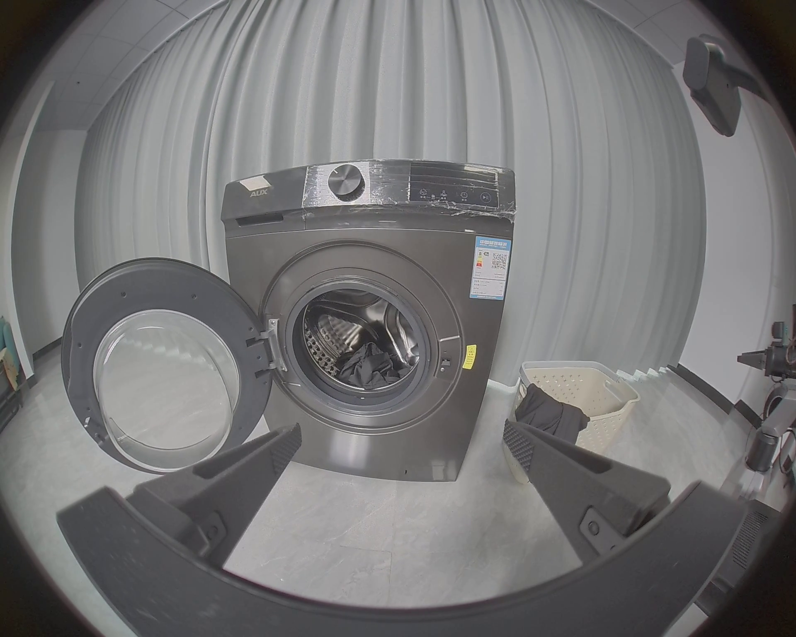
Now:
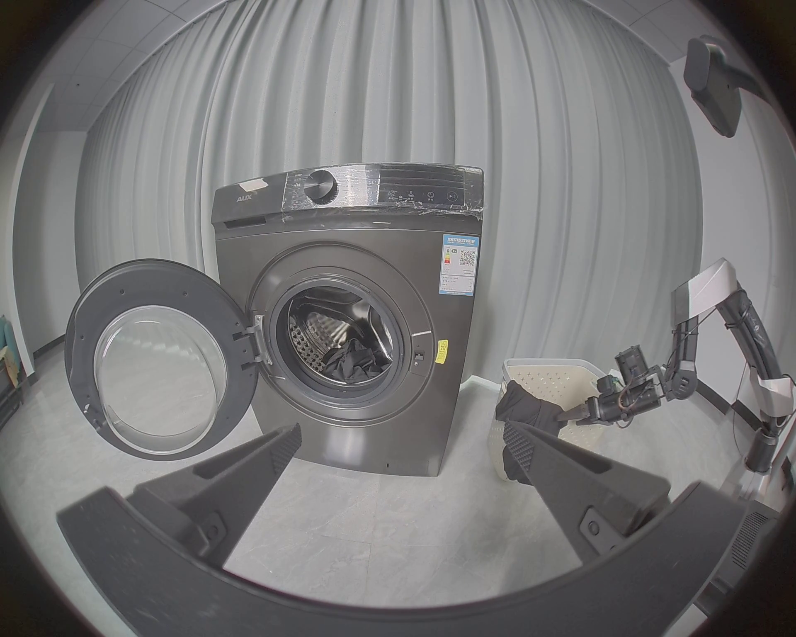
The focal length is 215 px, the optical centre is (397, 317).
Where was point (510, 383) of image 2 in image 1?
[530, 387]
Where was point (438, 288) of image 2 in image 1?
[468, 292]
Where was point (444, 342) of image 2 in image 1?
[473, 347]
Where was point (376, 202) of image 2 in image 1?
[407, 200]
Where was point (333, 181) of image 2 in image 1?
[360, 176]
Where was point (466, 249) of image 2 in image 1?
[498, 252]
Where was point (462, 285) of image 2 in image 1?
[493, 289]
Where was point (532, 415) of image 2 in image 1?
[554, 418]
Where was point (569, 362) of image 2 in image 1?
[583, 364]
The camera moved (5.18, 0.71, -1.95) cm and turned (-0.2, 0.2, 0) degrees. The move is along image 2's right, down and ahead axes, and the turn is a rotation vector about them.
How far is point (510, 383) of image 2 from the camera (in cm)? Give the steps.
Match in image 1: (530, 387)
Lens distortion: too large to triangulate
Depth by eye ≈ 55.1 cm
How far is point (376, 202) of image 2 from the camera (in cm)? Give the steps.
Match in image 1: (407, 200)
Lens distortion: too large to triangulate
Depth by eye ≈ 34.8 cm
